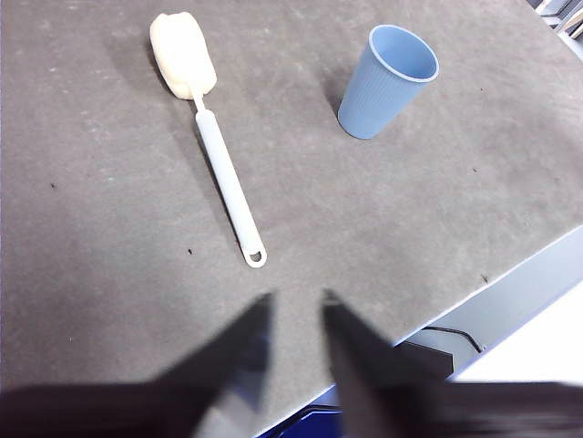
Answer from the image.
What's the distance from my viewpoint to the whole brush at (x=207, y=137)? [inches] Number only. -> 15.7
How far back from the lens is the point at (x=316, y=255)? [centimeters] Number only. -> 40.0
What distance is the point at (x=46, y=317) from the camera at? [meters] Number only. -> 0.297
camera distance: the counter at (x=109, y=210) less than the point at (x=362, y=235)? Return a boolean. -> true
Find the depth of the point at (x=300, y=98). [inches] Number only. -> 19.9
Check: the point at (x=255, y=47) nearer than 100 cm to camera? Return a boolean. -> true
